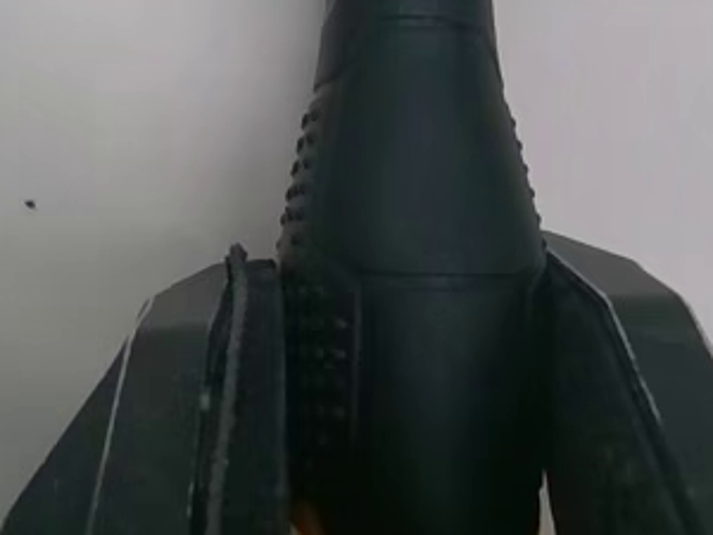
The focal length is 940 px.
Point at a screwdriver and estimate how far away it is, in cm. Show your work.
Pixel: (409, 224)
Edges: (298, 148), (519, 148)
Size in the image = 519 - 298 = 221 px
Actual size ~ 2.0 cm
Distance = focal length * actual size / size in the image = 940 * 2.0 / 221 = 8.5 cm
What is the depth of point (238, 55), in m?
0.104
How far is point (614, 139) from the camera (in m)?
0.102
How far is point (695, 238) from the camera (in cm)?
10.0
